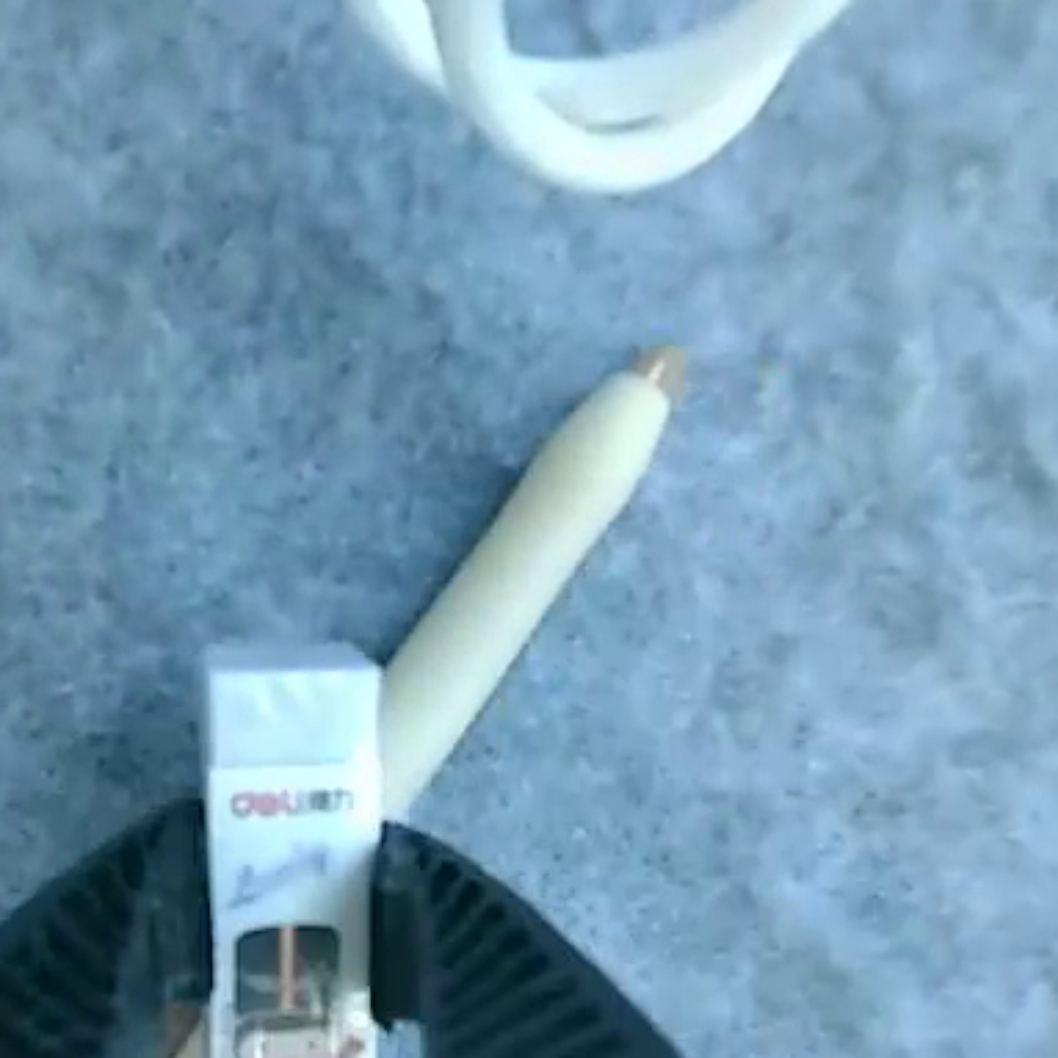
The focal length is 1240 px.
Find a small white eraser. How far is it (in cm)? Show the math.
Position in the image: (294, 783)
Opposite edges: (214, 958), (368, 958)
Size in pixels = 368 - 214 = 154 px
Actual size ≈ 1.5 cm
Depth = focal length × actual size / size in pixels = 1240 × 1.5 / 154 = 12.1 cm
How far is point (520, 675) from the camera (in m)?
0.14
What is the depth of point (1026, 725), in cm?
14.3
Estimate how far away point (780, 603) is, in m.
0.14
